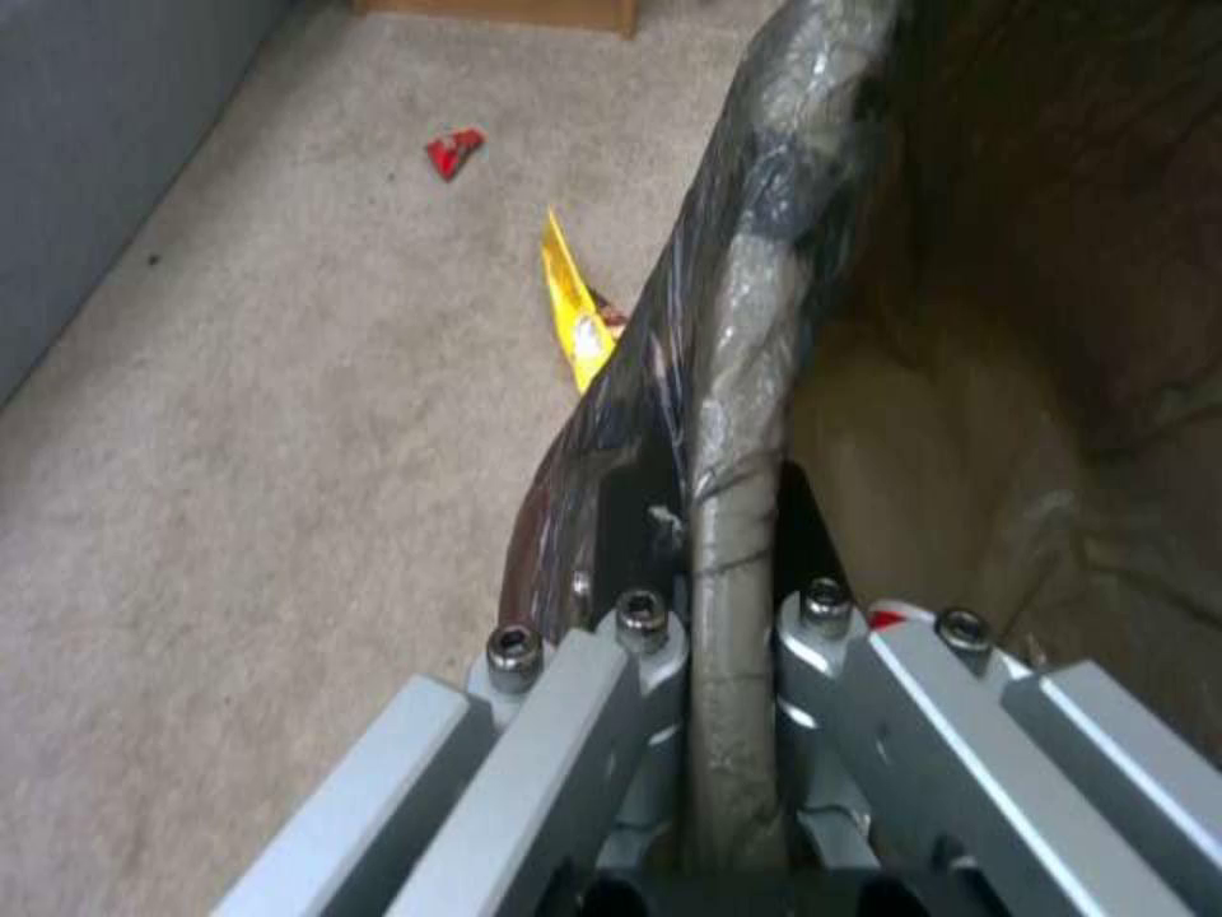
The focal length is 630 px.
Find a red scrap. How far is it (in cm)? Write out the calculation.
Pixel: (453, 152)
Edges: (433, 168), (473, 127)
Span in the image = √((473 - 433)² + (168 - 127)²) = 57 px
Actual span ≈ 6.7 cm
Distance from the camera = focal length · actual span / span in the image = 630 · 6.7 / 57 = 74.1 cm
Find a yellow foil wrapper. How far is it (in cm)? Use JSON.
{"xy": [573, 320], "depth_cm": 54.2}
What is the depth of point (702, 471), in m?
0.096
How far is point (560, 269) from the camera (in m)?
0.550
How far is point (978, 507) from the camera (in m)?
0.211
